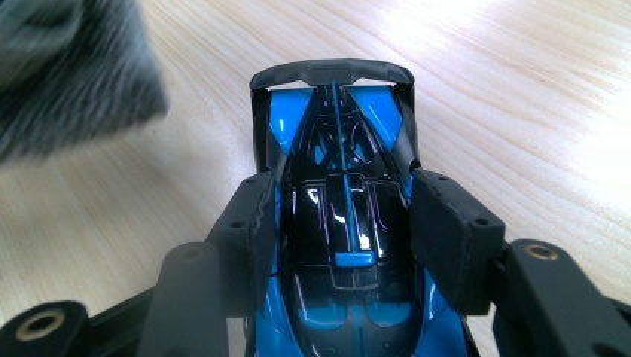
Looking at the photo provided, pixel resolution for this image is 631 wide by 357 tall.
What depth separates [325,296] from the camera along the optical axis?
81 millimetres

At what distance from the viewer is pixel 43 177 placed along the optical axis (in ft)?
0.496

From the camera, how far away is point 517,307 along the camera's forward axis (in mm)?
60

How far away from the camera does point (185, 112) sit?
171 mm

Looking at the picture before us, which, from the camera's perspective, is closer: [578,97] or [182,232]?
[182,232]

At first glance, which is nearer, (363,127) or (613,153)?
(363,127)

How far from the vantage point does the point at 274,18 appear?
214mm

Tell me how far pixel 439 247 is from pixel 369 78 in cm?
7.3

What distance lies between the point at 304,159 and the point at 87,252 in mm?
102

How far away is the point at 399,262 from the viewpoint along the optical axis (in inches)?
3.32

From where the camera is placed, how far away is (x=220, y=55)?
0.195 m

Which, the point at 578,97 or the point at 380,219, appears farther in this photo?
the point at 578,97

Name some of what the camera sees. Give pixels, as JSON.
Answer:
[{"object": "cloth", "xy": [67, 73]}]

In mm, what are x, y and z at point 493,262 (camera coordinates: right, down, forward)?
(37, 17, 66)

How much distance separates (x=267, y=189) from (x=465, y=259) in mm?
50

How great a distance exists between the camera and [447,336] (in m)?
0.078

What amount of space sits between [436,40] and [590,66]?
0.085 meters

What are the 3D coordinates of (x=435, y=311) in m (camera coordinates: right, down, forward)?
(0.030, 0.034, 0.081)
